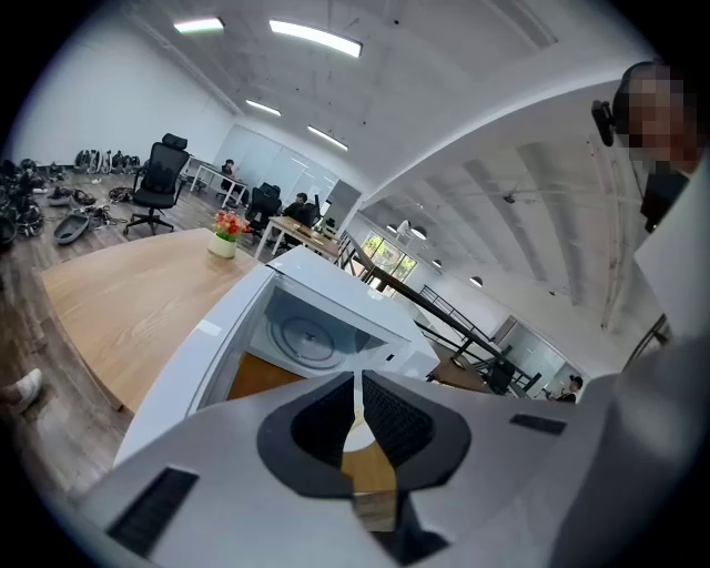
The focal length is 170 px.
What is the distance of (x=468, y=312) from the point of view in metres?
5.518

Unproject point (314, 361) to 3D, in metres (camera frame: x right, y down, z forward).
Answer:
(-0.116, 0.203, 0.429)

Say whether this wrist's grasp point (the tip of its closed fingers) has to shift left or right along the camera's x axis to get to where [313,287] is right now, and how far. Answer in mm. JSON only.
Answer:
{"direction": "left", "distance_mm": 90}

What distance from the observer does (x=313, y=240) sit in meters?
2.061

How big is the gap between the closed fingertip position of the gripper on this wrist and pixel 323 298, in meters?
0.216

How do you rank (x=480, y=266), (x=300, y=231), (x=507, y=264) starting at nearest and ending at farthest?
1. (x=300, y=231)
2. (x=507, y=264)
3. (x=480, y=266)

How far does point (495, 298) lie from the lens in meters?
4.996

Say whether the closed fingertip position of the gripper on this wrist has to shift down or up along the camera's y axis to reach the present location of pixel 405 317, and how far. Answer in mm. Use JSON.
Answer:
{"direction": "down", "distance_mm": 43}

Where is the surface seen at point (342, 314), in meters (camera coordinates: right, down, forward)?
(-0.029, 0.054, 0.327)

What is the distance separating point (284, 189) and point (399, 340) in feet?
18.161

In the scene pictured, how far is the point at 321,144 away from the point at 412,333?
18.801ft

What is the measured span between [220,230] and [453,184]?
4431 mm

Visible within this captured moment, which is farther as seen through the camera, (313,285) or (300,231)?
(300,231)

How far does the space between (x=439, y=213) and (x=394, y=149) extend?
97.30 inches

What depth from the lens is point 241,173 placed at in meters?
3.890

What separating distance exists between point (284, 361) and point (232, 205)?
475.0 centimetres

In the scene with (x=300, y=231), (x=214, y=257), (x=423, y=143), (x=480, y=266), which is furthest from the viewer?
(x=480, y=266)

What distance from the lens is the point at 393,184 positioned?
2.458 m

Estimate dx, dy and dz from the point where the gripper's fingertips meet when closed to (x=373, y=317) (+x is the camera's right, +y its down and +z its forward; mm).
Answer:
(28, 14, 251)

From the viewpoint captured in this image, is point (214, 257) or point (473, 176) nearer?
point (214, 257)

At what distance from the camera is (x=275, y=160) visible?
13.056 ft

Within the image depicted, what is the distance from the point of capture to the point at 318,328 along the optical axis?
550 millimetres

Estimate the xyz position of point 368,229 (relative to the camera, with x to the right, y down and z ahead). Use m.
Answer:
(0.424, -2.073, 5.794)

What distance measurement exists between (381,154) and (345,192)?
162.7 centimetres

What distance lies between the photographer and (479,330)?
5218mm

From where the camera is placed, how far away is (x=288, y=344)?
42.3 centimetres
